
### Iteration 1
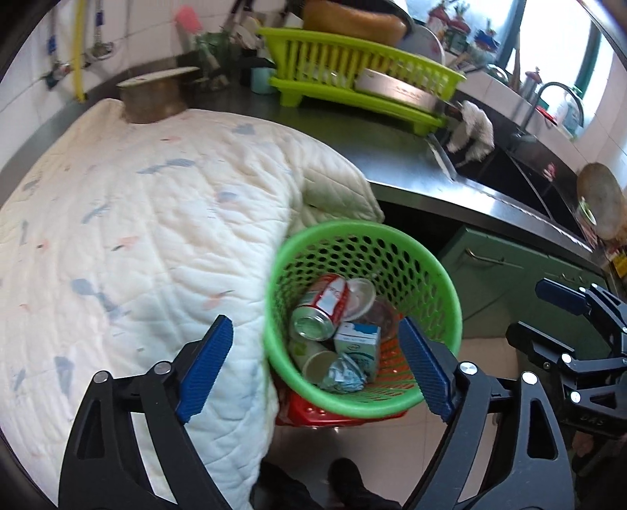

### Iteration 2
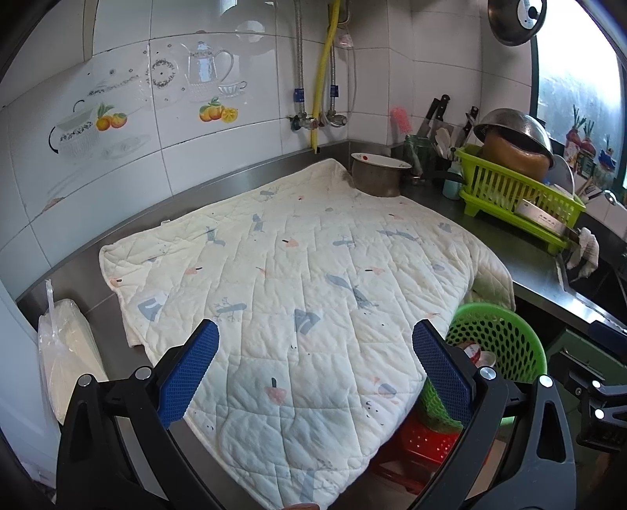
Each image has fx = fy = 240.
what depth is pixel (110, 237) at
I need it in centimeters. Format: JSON {"estimate_cm": 34.0}
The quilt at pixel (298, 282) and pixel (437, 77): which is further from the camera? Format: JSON {"estimate": "pixel (437, 77)"}
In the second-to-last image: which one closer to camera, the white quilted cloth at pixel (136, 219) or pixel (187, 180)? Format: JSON {"estimate": "white quilted cloth at pixel (136, 219)"}
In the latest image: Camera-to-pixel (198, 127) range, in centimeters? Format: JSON {"estimate_cm": 41.9}
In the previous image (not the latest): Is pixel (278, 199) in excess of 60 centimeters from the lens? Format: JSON {"estimate": false}
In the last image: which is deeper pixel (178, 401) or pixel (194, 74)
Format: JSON {"estimate": "pixel (194, 74)"}
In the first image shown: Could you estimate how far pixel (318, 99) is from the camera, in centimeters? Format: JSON {"estimate_cm": 48.6}
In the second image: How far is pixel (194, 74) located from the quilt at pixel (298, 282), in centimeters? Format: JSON {"estimate_cm": 47.3}
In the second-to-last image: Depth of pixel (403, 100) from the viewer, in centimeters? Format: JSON {"estimate_cm": 38.3}
